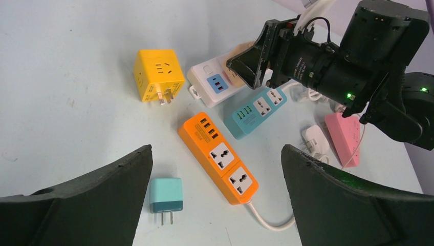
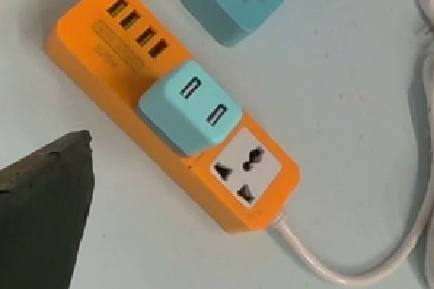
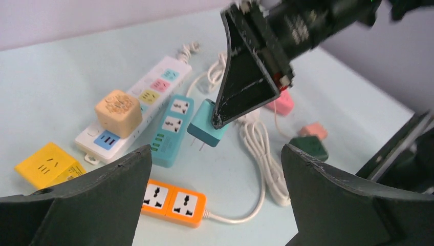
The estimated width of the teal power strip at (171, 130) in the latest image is 53 mm.
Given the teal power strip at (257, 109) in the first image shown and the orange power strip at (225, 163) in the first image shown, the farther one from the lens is the teal power strip.
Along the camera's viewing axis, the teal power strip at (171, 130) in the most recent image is 427 mm out.
